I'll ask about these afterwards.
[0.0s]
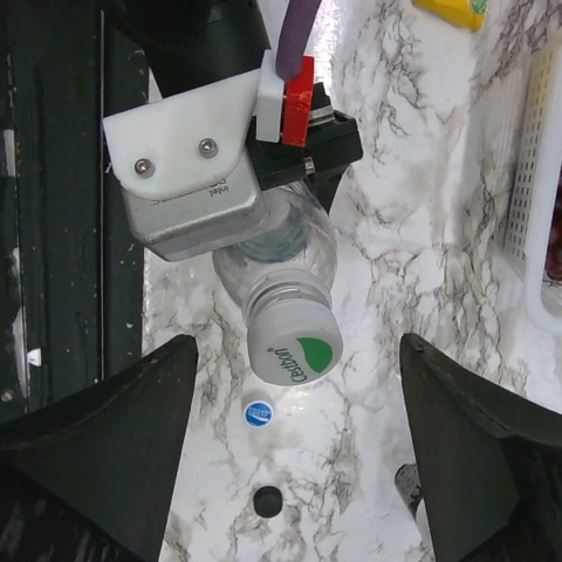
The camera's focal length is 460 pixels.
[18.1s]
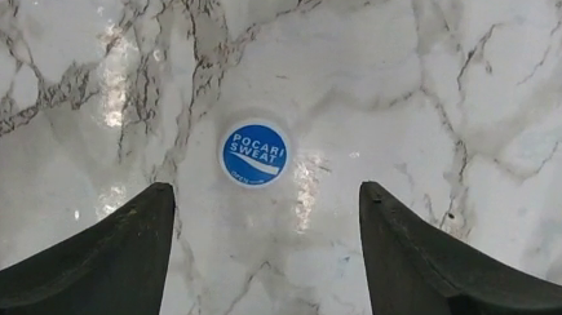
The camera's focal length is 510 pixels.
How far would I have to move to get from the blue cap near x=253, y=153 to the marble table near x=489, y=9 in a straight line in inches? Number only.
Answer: 4.3
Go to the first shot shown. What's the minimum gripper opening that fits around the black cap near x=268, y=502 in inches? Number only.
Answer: 1.2
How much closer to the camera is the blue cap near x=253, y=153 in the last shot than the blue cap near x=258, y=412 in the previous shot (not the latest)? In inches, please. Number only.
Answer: 9.3
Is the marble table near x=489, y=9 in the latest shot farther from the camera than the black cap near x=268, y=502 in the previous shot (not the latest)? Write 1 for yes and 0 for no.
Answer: 0
